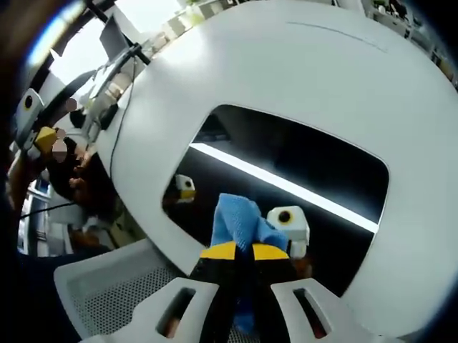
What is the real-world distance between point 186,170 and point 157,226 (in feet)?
0.278

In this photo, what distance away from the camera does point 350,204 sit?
0.356 ft

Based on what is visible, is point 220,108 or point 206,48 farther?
point 206,48

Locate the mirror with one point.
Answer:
(315, 168)

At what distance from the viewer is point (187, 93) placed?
0.738 ft

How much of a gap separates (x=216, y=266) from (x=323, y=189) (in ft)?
0.356

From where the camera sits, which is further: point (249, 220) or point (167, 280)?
point (167, 280)

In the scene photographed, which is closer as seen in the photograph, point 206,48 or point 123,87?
point 206,48

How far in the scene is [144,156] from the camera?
8.45 inches

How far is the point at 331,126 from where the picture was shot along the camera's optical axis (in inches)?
5.40

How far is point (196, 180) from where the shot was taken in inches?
6.43

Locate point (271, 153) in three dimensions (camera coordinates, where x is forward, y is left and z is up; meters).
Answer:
(0.146, -0.033, 0.022)

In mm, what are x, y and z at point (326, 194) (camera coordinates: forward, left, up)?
(119, -80, -18)

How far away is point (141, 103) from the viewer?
0.924 feet

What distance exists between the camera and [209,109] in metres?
0.195

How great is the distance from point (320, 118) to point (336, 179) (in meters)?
0.073

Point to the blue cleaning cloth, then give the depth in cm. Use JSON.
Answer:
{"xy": [241, 222], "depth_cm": 11.1}

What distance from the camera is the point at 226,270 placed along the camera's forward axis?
0.070 metres

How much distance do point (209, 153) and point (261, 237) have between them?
0.350 feet
